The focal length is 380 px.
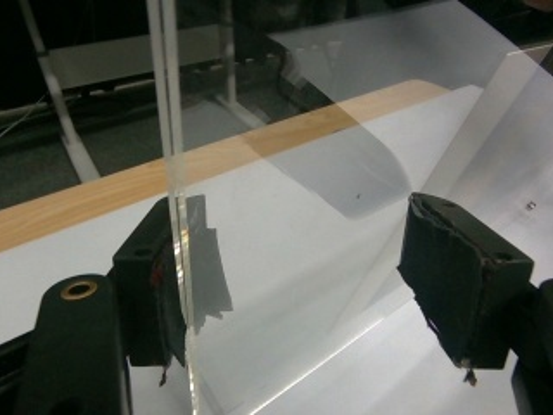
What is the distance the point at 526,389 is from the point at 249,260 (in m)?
0.068

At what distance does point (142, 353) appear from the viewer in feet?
0.248

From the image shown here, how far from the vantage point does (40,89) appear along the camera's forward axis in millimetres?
1792

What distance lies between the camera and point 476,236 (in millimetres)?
80

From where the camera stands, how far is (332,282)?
0.167 m

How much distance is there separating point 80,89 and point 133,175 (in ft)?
5.912

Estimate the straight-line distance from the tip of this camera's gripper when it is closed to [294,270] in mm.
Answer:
25

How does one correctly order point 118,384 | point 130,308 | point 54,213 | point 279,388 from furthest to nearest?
point 54,213
point 279,388
point 130,308
point 118,384

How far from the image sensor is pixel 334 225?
12.8cm

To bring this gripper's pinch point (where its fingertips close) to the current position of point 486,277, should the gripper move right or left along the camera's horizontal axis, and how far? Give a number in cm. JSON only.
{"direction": "right", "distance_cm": 3.3}

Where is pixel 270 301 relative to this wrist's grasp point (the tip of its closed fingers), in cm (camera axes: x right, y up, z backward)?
(-1.0, -2.8, -2.7)

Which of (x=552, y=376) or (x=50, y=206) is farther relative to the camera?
(x=50, y=206)

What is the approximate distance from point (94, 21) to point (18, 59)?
0.424 meters

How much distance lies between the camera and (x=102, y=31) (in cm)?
163.6

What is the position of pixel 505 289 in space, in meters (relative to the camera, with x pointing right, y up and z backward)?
(0.044, -0.016, -0.072)

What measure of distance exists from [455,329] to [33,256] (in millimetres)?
301

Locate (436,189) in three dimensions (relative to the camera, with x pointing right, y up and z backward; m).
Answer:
(0.069, 0.008, -0.163)

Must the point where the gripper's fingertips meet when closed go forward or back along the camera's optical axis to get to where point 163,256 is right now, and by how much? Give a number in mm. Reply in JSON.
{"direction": "back", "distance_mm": 37}

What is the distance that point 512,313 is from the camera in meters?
0.074

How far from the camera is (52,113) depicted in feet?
5.945

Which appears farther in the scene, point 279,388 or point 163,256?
point 279,388

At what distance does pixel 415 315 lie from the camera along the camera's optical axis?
0.252 m

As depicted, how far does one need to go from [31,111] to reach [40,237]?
1782mm

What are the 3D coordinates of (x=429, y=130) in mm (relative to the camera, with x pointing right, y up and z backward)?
(48, 24, -119)

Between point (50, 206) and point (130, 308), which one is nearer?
point (130, 308)

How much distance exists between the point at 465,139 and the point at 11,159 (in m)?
1.802

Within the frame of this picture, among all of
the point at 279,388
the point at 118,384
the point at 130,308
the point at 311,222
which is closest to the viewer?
the point at 118,384
